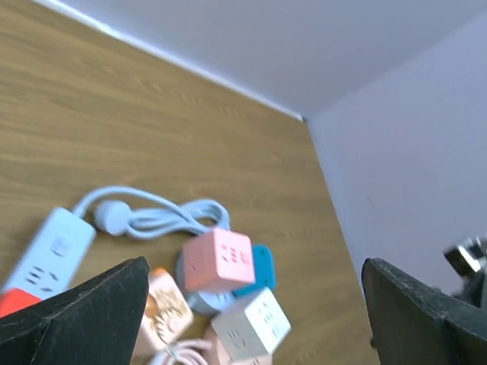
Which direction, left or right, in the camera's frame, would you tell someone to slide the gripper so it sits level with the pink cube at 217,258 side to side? left
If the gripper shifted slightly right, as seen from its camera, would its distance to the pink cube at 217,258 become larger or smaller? larger
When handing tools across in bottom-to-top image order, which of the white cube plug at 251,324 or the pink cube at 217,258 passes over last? the pink cube
